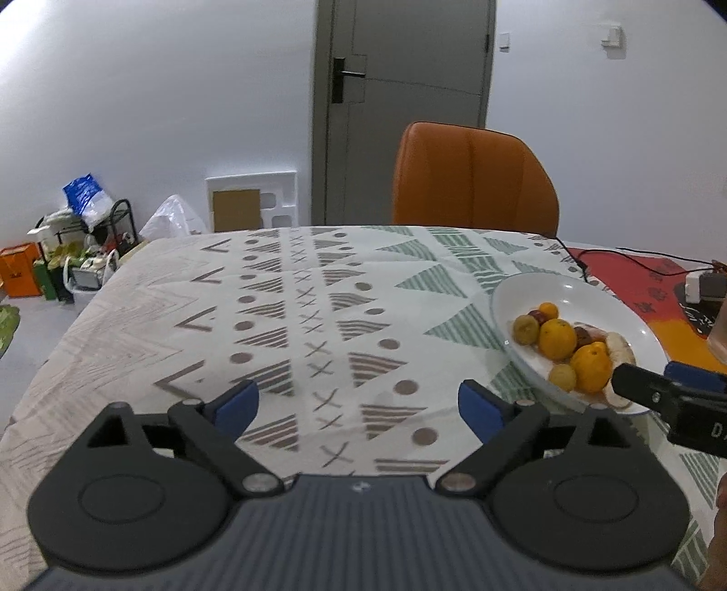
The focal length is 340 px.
Operator: What distance is the point at (440, 188) from the camera at?
A. 123 in B. 28 in C. 59 in D. 257 in
Robot: B
Operator: How far from the camera would you say the point at (376, 433) is?
A. 3 in B. 9 in C. 5 in
Robot: B
Operator: Depth to the point at (355, 278), please.
A. 53 in B. 15 in C. 8 in D. 28 in
Robot: B
Operator: Which sits in front relative to the camera, the point at (531, 465) or the point at (390, 569)?
A. the point at (390, 569) B. the point at (531, 465)
Robot: A
Operator: Determine whether the point at (220, 192) is located at a distance greater than 140 in from the camera.
A. No B. Yes
Robot: A
Operator: How far from the camera would you say the point at (271, 290) is?
A. 9 in B. 6 in C. 22 in D. 14 in
Robot: D
Operator: distance from the point at (531, 465) to the point at (271, 290)?
A. 24 in B. 13 in C. 4 in D. 7 in
Robot: B
